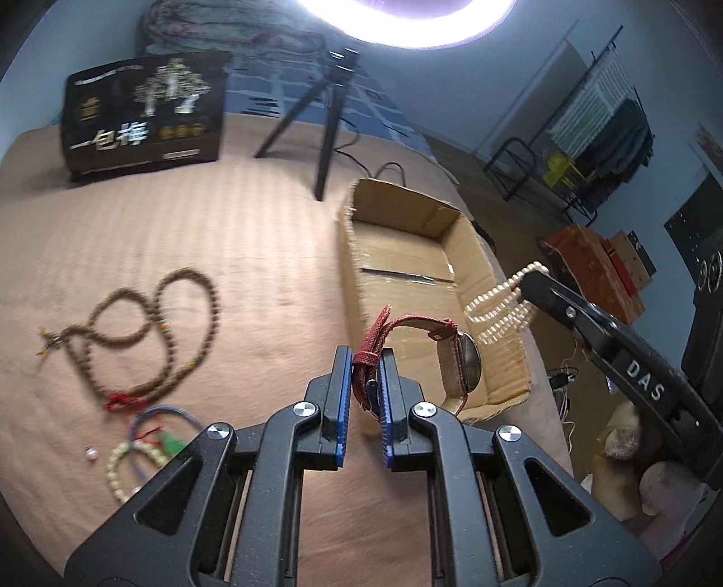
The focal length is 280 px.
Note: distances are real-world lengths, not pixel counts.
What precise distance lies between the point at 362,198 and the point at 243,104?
40.5 cm

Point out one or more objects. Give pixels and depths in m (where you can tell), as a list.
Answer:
- wooden bead necklace (149, 330)
- watch (459, 361): 0.124 m
- pearl necklace (499, 307)
- blanket (253, 253): 0.269 m

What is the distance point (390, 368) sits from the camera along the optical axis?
10.4 cm

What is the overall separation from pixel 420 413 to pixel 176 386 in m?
0.193

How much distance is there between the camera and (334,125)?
313 mm

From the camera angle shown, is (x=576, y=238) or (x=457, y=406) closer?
(x=457, y=406)

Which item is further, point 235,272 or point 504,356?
point 504,356

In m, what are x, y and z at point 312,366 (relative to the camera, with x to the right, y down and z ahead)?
(-0.043, 0.070, 0.231)

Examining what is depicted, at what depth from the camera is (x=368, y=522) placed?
0.168m

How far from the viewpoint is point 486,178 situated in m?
1.751

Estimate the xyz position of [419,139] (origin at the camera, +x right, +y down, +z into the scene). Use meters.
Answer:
(0.159, -0.406, 0.691)

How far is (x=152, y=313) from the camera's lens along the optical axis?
19.0 centimetres

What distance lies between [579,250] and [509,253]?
51.7 centimetres

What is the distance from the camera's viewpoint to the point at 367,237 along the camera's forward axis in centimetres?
33.8

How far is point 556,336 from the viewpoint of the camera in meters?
1.047

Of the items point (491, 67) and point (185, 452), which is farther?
point (491, 67)

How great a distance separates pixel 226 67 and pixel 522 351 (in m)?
0.479

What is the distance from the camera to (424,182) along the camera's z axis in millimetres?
517
